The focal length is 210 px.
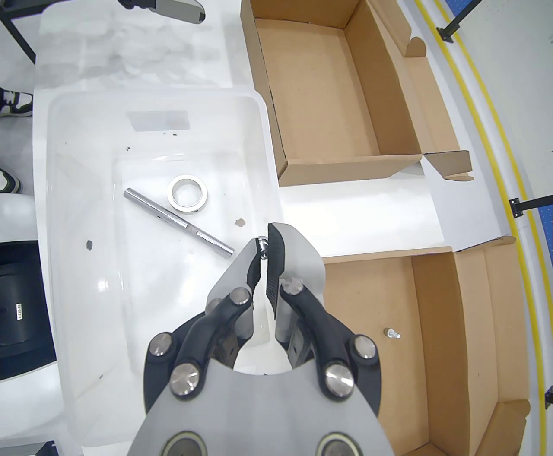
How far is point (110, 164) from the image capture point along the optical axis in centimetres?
25.4

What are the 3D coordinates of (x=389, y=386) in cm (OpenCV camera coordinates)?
(17.9, 24.3, 29.7)

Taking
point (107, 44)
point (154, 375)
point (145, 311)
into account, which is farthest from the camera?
point (107, 44)

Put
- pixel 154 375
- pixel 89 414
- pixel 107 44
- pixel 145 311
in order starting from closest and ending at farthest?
1. pixel 154 375
2. pixel 89 414
3. pixel 145 311
4. pixel 107 44

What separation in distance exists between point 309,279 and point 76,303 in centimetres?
20.8

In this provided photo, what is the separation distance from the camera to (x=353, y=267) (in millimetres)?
316

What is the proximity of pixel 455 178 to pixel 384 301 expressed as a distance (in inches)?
12.49

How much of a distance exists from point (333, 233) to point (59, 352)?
318mm

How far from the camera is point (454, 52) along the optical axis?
1403 millimetres

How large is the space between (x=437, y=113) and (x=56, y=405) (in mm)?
801

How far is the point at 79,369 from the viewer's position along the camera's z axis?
0.528 ft

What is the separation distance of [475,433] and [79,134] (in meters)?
0.647

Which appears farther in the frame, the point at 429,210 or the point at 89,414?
the point at 429,210

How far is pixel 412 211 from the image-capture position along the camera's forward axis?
1.178 ft

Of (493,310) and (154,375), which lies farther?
(493,310)

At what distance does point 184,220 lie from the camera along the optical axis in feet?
0.863

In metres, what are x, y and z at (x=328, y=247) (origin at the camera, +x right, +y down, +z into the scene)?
(0.086, 0.035, 0.311)

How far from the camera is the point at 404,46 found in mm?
438

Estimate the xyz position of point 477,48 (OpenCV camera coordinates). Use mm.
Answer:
(1541, -1322, 1320)

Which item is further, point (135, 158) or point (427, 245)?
point (427, 245)

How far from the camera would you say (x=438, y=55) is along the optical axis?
4.518ft

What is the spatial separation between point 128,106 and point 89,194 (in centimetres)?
10.0

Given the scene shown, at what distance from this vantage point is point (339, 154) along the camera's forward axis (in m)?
0.341
